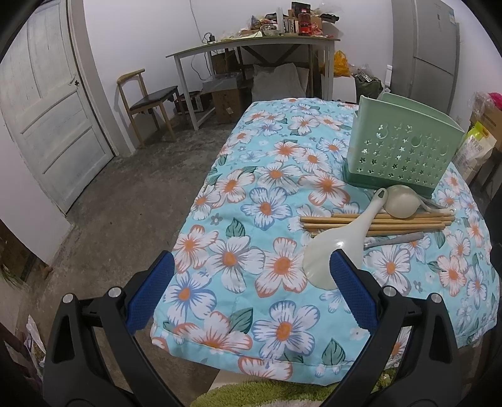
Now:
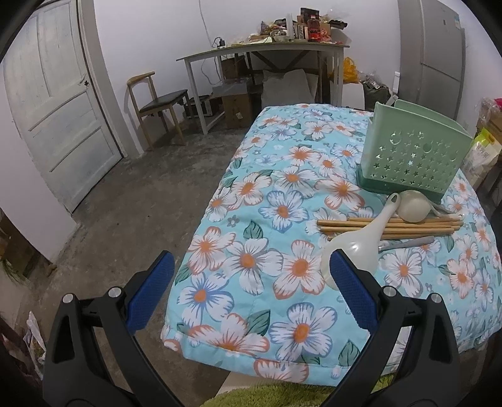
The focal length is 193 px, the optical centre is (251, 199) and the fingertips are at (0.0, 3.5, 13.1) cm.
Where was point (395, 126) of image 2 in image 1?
[382, 120]
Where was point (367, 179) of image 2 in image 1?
[353, 174]
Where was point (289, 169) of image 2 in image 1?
[273, 165]
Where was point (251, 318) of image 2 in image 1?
[234, 316]
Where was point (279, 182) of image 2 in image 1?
[262, 179]
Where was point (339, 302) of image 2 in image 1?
[322, 300]
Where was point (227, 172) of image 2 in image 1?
[212, 170]
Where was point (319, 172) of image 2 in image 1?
[303, 167]
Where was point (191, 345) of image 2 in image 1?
[176, 343]
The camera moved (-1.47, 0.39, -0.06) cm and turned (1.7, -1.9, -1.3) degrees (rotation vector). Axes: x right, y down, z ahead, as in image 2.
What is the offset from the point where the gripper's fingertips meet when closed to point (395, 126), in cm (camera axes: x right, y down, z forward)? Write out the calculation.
Match in image 1: (382, 120)
Lens distortion: too large to triangulate
Estimated depth ≈ 18.8 cm
Right of the camera ≈ 18.9 cm
Down from the camera ≈ -9.6 cm
Offset = (right, down, depth) - fingertips = (18.9, -9.6, 18.8) - (0.0, 3.5, 13.1) = (18.9, -13.1, 5.7) cm
Would the fingertips close on that exact spot? no
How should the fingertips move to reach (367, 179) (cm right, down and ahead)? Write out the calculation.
Match in image 1: (353, 174)
Lens distortion: too large to triangulate
Estimated depth ≈ 26.3 cm
Right of the camera ≈ 18.1 cm
Down from the camera ≈ -3.1 cm
Offset = (right, down, depth) - fingertips = (18.1, -3.1, 26.3) - (0.0, 3.5, 13.1) = (18.1, -6.6, 13.2) cm
Would the fingertips close on that exact spot? no
